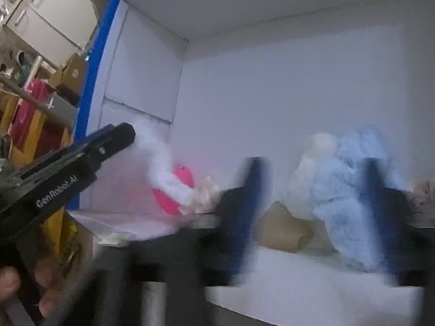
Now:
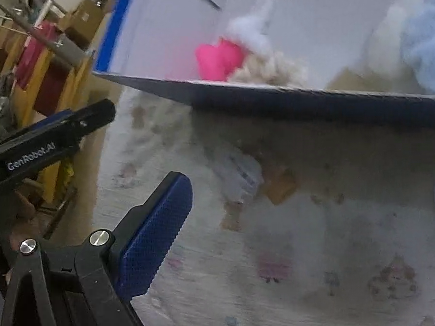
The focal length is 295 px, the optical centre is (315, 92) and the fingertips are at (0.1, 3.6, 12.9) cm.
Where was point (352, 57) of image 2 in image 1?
[282, 189]
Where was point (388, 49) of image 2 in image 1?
[300, 203]
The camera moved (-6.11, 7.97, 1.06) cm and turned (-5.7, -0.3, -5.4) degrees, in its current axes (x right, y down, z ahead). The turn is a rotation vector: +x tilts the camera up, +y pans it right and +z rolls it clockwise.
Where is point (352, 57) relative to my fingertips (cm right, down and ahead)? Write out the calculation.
Match in image 1: (282, 189)
Lens distortion: small
With the camera's turn undone = (282, 189) rotated by (5.7, 0.3, 5.4) degrees = (277, 154)
Disparity in y = 154 − 57 = 97 px
Pixels from centre = 154 − 92 = 62 px
Depth = (focal length × move down − pixels from centre × move ahead) / disparity = (295 × 7.97 − 62 × 1.06) / 97 = (2351.15 − 65.72) / 97 = 2285.43 / 97 = 23.6 cm
Right of the camera = (x − centre x) × depth / focal length = (352 − 315) × 23.6 / 295 = 3.0 cm
Down from the camera = (y − centre y) × depth / focal length = (57 − 92) × 23.6 / 295 = -2.8 cm
Offset = (right, down, depth) − fingertips = (3.0, -2.8, 23.6) − (0.1, 3.6, 12.9) = (2.9, -6.4, 10.7) cm
Would the fingertips close on that exact spot? no
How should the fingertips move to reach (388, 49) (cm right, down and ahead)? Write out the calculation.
Match in image 1: (300, 203)
Lens distortion: small
With the camera's turn undone = (300, 203) rotated by (5.7, 0.3, 5.4) degrees = (293, 169)
Disparity in y = 169 − 49 = 120 px
Pixels from centre = 169 − 92 = 77 px
Depth = (focal length × move down − pixels from centre × move ahead) / disparity = (295 × 7.97 − 77 × 1.06) / 120 = (2351.15 − 81.62) / 120 = 2269.53 / 120 = 18.9 cm
Right of the camera = (x − centre x) × depth / focal length = (388 − 315) × 18.9 / 295 = 4.7 cm
Down from the camera = (y − centre y) × depth / focal length = (49 − 92) × 18.9 / 295 = -2.8 cm
Offset = (right, down, depth) − fingertips = (4.7, -2.8, 18.9) − (0.1, 3.6, 12.9) = (4.6, -6.4, 6.0) cm
Would the fingertips close on that exact spot? no
